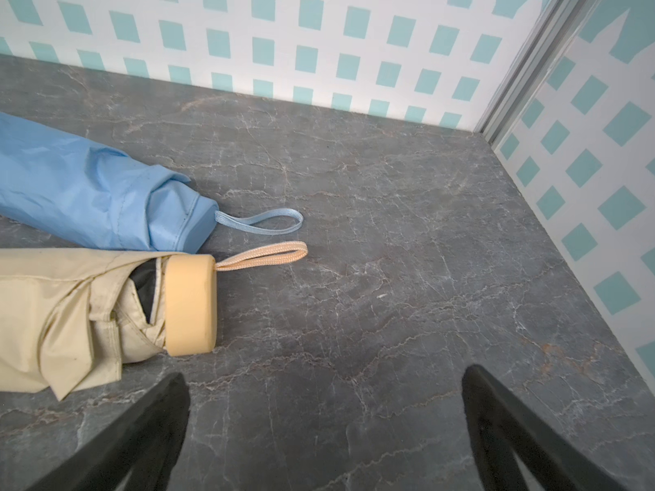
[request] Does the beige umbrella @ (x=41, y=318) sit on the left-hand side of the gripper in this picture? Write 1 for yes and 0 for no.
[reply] 1
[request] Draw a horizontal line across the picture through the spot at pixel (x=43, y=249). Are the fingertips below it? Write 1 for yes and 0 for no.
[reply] 1
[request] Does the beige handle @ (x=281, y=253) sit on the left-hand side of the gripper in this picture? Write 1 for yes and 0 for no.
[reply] 1
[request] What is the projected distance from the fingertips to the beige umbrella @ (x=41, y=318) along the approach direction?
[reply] Approx. 1.7in
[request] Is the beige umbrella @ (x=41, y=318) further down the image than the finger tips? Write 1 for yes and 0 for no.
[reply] 0
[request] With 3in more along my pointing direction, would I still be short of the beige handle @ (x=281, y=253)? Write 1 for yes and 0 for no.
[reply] 1
